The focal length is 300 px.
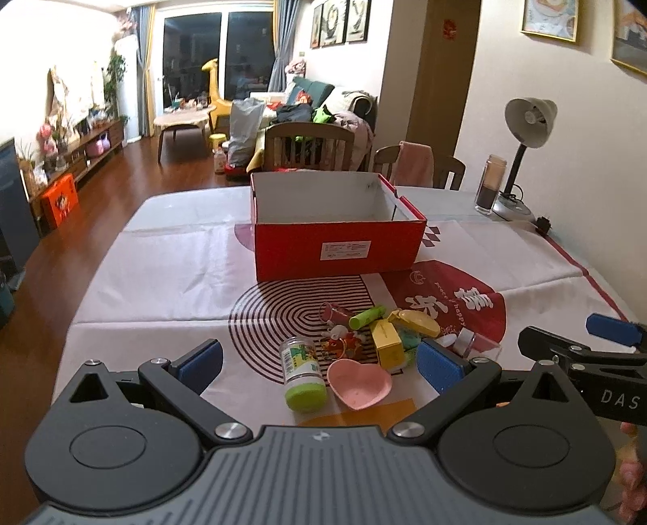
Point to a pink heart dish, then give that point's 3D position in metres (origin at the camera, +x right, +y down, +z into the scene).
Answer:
(359, 384), at (0.046, 0.135, 0.338)

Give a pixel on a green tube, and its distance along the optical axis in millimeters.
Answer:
(366,317), 370 millimeters

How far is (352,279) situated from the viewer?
19.56 inches

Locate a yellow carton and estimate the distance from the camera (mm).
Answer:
(387, 340), 334 mm

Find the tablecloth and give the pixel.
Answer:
(162, 275)

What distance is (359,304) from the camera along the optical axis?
0.450 metres

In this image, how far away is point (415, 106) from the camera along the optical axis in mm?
2063

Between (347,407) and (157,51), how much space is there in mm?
5157

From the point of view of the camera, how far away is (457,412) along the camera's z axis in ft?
0.213

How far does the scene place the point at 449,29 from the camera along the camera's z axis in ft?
5.494

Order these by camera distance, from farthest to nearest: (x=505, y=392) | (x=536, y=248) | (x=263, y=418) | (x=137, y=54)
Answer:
(x=137, y=54)
(x=536, y=248)
(x=263, y=418)
(x=505, y=392)

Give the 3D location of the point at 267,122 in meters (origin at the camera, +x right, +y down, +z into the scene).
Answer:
(-0.471, -1.303, 2.445)

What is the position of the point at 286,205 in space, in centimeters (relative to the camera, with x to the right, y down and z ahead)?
(-6.8, -13.2, 61.3)

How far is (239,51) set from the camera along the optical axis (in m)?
3.597

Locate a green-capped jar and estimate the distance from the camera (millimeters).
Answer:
(303, 374), 299 millimeters

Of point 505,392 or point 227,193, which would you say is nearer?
point 505,392

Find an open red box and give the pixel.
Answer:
(339, 249)

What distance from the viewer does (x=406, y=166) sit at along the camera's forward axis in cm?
118.8

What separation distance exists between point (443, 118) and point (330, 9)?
1992mm

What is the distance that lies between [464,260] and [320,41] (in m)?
3.805

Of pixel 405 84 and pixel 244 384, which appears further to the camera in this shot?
pixel 405 84

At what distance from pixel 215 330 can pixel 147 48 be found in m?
4.910

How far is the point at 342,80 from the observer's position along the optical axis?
258.7 cm
